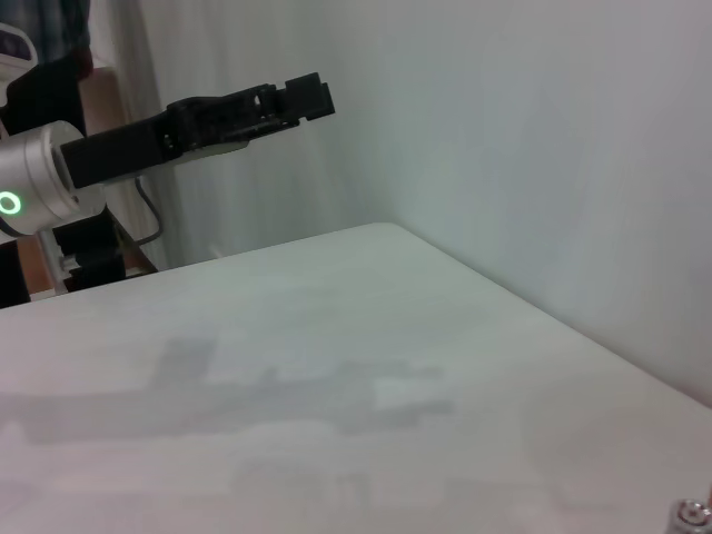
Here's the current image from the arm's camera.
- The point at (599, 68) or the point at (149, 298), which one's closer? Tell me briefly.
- That would be the point at (599, 68).
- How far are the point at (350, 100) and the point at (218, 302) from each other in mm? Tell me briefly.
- 304 mm or so.
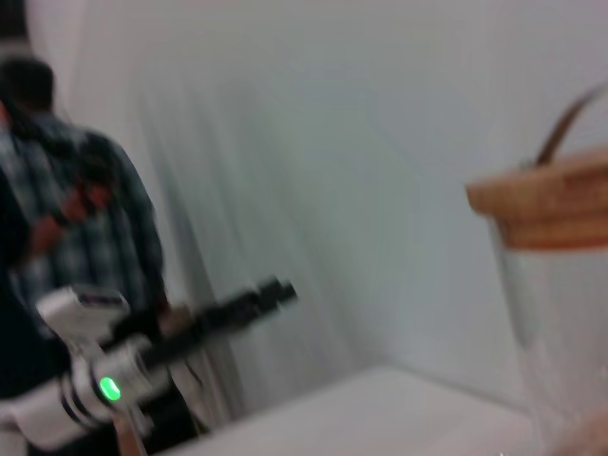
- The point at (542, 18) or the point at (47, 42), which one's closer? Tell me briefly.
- That would be the point at (542, 18).
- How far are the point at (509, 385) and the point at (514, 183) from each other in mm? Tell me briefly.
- 509 mm or so.
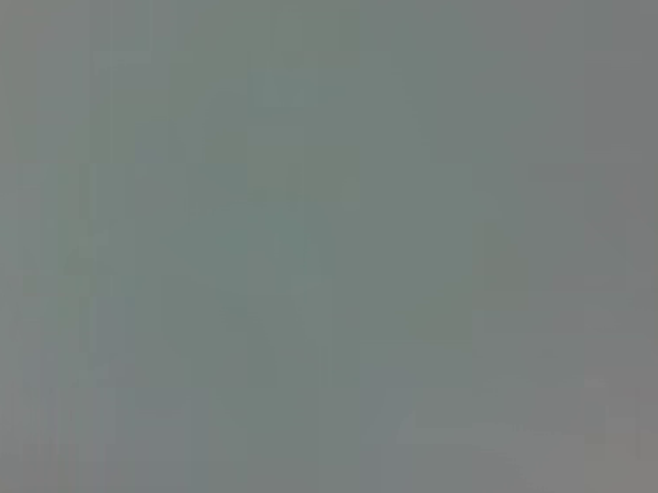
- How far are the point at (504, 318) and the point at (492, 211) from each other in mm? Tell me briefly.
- 41 mm or so.
